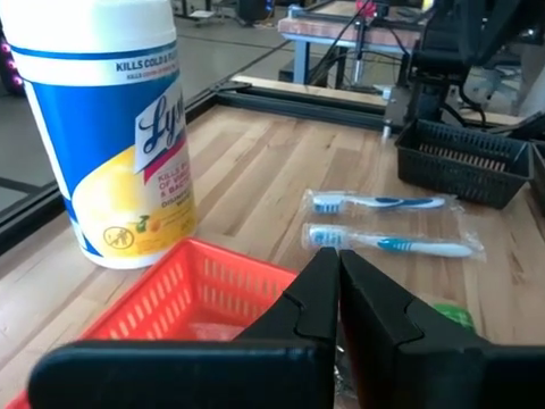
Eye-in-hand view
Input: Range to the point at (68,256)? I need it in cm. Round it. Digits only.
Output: 35
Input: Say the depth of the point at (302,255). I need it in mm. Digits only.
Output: 351
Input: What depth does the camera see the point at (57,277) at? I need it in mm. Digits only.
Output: 325
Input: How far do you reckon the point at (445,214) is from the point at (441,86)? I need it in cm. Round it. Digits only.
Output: 24
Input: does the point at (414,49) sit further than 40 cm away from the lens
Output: yes
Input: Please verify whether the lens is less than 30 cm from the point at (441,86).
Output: no
